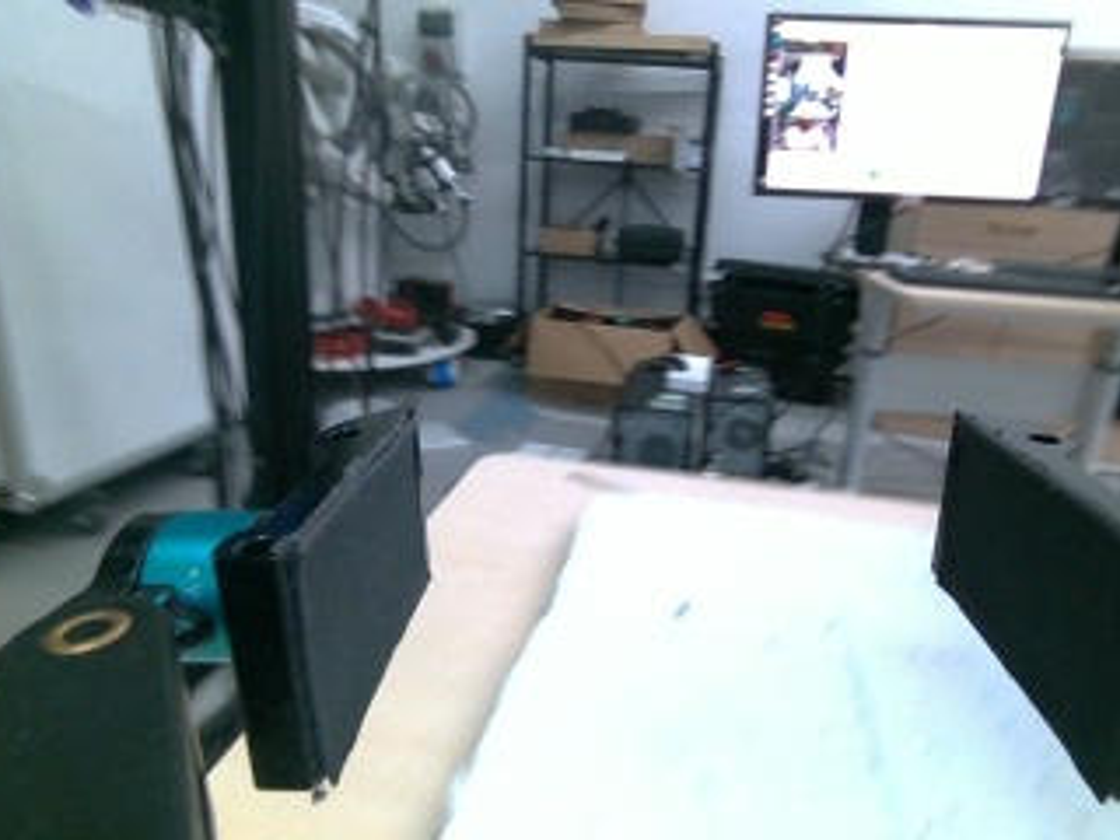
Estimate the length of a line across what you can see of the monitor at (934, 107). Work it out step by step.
Real size ≈ 61.1 cm
Opposite edges: (762, 103), (1052, 111)
Size in pixels = √((1052 − 762)² + (111 − 103)²) = 290 px
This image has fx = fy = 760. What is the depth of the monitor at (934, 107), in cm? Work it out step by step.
Distance from the camera = focal length × real size / size in pixels = 760 × 61.1 / 290 = 160.1 cm
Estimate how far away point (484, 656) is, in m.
0.332
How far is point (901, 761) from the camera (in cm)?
26.6
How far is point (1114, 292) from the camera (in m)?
1.521
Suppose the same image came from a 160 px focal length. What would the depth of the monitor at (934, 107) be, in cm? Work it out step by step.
Distance from the camera = focal length × real size / size in pixels = 160 × 61.1 / 290 = 33.7 cm
